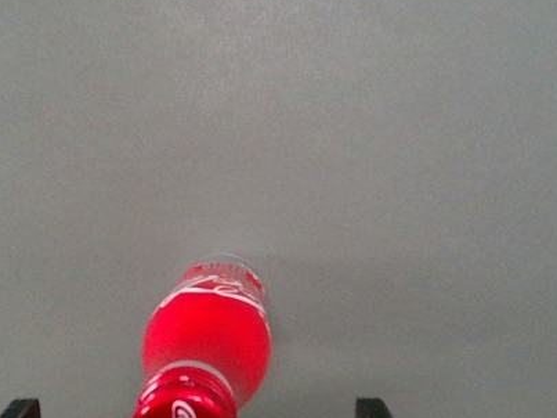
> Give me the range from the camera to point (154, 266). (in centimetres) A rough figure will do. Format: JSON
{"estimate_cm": 32}
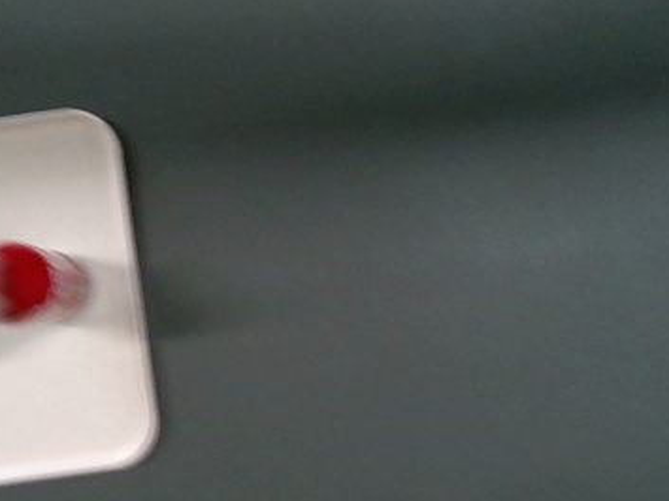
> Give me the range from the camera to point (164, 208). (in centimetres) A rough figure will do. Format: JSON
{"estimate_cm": 53}
